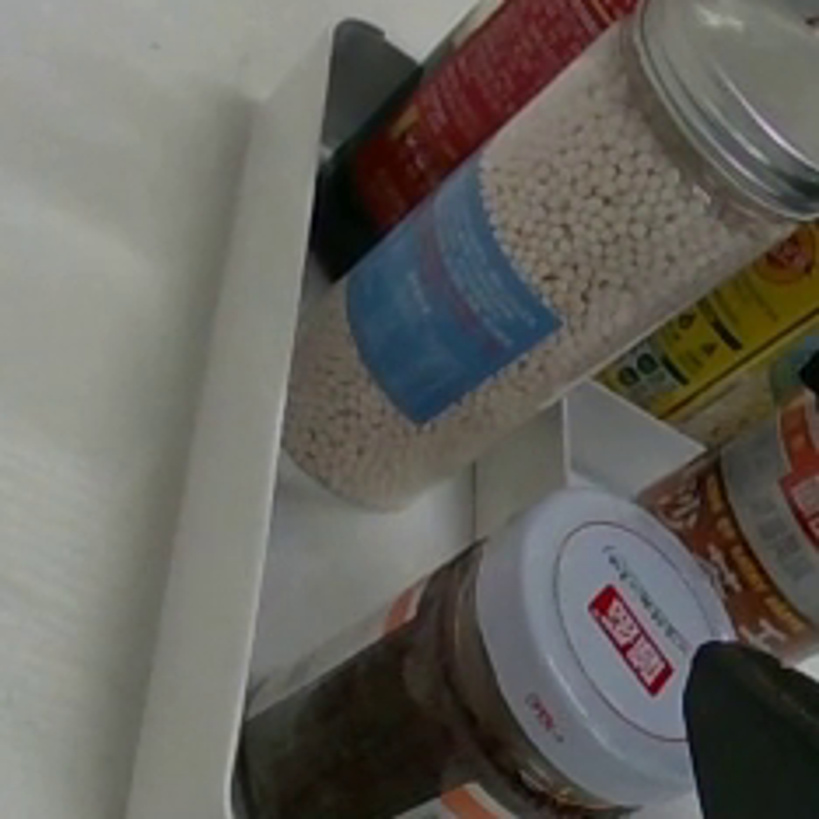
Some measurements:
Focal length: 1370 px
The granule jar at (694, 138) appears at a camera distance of 27 centimeters.
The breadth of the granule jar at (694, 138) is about 5 centimeters.
